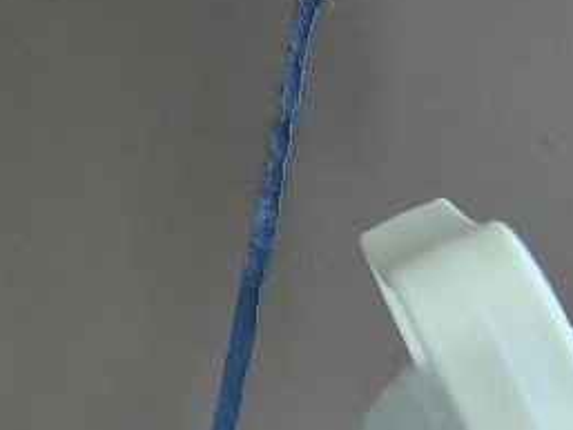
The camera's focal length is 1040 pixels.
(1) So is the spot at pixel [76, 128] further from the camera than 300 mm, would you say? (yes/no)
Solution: yes
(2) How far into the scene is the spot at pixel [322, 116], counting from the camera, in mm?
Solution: about 399 mm
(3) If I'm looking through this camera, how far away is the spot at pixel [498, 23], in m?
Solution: about 0.40 m
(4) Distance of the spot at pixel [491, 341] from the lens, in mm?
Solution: about 157 mm
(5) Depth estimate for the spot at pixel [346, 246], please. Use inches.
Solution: about 16 in
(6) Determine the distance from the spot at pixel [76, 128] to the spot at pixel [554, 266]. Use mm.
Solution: about 201 mm
